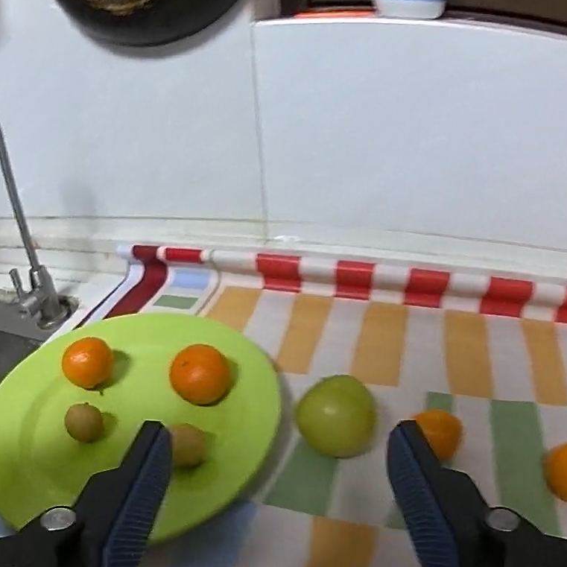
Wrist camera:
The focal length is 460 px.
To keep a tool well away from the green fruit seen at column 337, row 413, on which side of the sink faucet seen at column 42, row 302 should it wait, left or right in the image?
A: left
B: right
A: left
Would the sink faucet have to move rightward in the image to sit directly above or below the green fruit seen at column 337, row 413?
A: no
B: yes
B: yes
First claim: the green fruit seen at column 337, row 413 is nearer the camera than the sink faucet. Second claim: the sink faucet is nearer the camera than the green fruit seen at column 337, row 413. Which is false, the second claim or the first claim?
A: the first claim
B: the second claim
B: the second claim
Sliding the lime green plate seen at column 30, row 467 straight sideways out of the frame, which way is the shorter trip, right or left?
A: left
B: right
A: left
